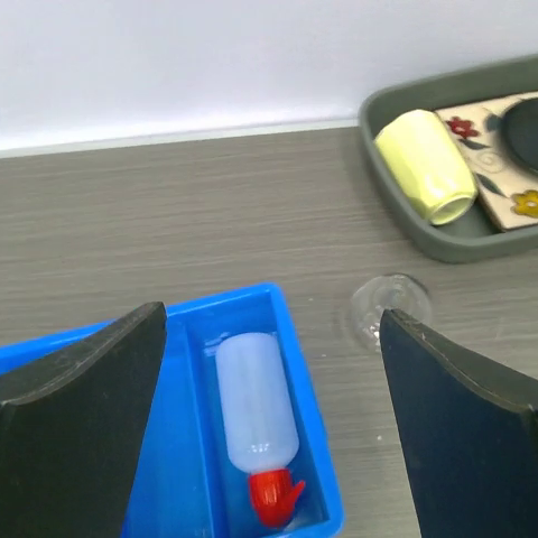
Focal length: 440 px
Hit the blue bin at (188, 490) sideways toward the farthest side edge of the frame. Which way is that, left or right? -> right
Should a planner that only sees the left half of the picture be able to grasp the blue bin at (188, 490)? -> yes
